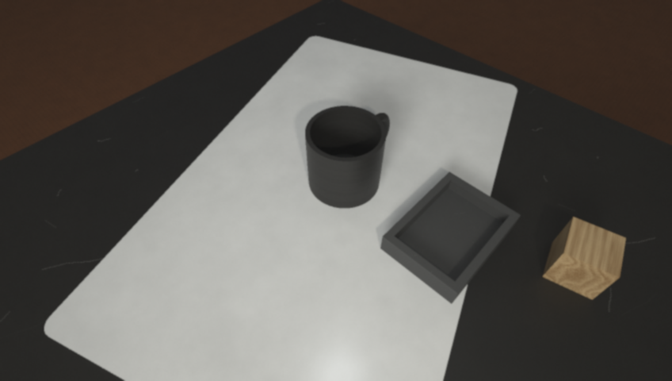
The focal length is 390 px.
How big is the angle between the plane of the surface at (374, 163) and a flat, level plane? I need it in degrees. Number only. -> 90
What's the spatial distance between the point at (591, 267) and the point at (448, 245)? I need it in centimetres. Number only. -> 11.9
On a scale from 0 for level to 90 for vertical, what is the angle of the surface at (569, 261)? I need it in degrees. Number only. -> 90
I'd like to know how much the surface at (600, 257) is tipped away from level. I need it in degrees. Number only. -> 0
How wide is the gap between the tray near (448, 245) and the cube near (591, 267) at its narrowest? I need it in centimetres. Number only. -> 4.0
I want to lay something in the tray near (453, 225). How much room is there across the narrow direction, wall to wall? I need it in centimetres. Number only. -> 6.8
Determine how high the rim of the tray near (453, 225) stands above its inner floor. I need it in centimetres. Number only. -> 1.5
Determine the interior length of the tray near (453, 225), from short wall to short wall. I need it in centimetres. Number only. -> 9.8
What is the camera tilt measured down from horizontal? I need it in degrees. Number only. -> 51
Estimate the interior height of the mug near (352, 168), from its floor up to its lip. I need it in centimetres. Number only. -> 6.8
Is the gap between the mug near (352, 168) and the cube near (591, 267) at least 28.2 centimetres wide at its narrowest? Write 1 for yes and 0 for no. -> 0
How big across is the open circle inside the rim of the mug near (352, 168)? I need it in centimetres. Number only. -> 7.1
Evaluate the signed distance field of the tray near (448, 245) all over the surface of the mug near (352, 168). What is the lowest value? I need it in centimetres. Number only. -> 4.6
